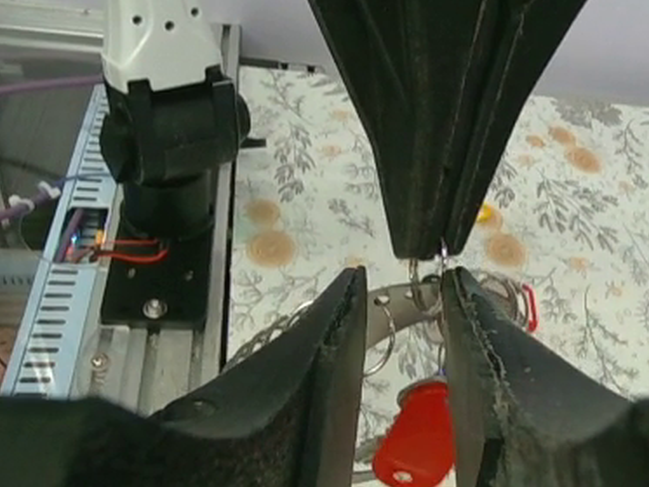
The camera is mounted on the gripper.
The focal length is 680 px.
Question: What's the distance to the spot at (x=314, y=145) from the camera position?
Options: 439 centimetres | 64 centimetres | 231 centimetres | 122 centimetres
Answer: 64 centimetres

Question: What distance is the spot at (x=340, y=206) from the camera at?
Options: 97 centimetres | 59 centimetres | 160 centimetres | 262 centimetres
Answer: 59 centimetres

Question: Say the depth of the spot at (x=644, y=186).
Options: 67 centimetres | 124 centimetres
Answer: 67 centimetres

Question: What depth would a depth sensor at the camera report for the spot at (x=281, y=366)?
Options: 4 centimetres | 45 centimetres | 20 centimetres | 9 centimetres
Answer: 9 centimetres

